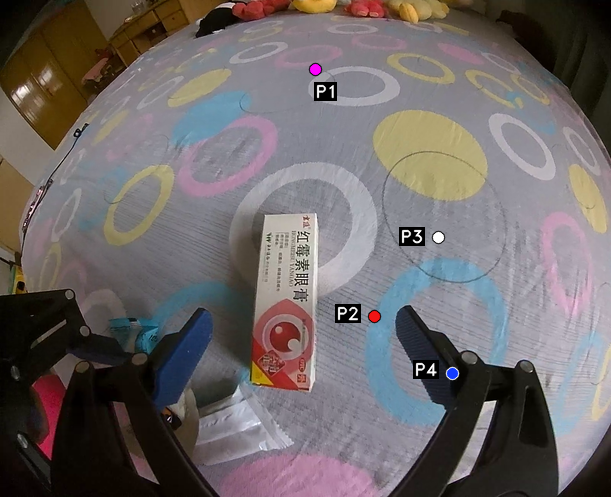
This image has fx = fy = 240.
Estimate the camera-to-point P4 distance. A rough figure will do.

The camera sees point P4 at a depth of 0.06 metres.

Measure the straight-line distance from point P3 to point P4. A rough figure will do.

In the real scene, point P3 and point P4 are separated by 0.11 metres, point to point.

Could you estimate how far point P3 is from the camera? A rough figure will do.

Relative to the camera, point P3 sits at a depth of 0.14 metres.

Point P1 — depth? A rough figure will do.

In this image, the depth of point P1 is roughly 0.25 metres.

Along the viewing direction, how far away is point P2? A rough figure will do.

Point P2 lies at roughly 0.13 metres from the camera.

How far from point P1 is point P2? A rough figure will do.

Taking depth into account, point P2 and point P1 are 0.30 metres apart.

